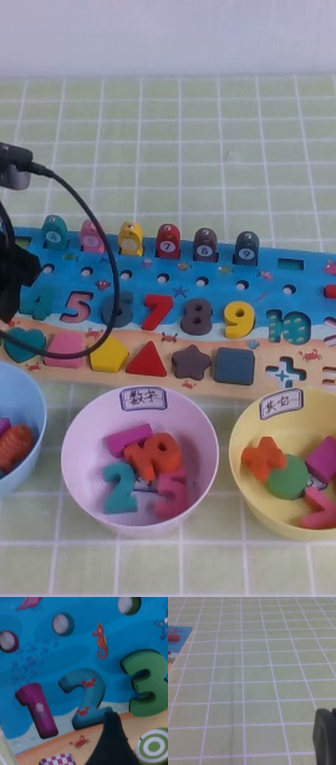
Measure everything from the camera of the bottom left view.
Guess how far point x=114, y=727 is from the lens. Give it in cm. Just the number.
9.4
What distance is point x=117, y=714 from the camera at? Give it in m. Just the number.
0.108
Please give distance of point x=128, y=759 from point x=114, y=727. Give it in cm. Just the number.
2.7
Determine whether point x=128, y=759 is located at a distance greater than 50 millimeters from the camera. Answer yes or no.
yes
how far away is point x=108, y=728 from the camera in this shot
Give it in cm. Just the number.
9.2
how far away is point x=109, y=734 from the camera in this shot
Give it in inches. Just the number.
3.4
